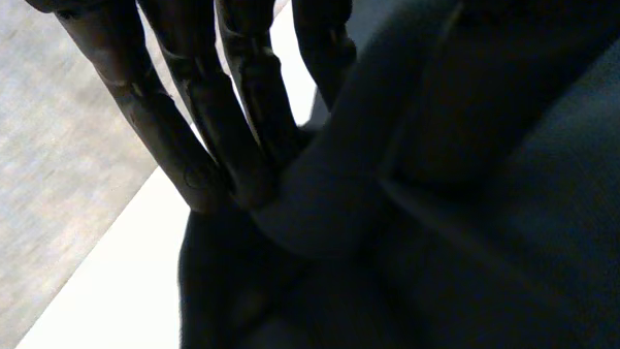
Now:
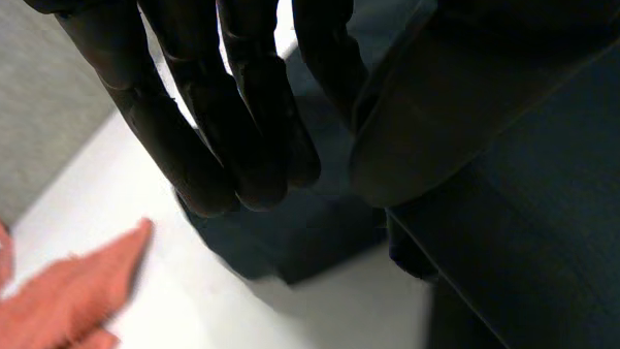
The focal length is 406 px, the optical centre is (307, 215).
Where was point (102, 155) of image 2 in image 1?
[126, 242]
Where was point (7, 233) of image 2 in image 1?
out of view
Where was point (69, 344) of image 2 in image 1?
out of view
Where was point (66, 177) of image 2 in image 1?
[77, 282]
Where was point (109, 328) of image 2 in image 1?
out of view
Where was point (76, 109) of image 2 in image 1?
[91, 189]
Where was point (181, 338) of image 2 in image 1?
out of view
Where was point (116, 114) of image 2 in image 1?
[143, 190]
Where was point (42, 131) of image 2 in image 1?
[45, 222]
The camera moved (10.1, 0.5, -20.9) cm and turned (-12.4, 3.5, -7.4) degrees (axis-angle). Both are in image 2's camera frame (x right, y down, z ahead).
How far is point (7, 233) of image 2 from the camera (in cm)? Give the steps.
Match in image 1: out of view, so can't triangulate
Estimated depth ≈ 62.8 cm
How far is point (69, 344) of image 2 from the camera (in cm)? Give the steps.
Match in image 1: out of view, so can't triangulate
Estimated depth ≈ 32.0 cm
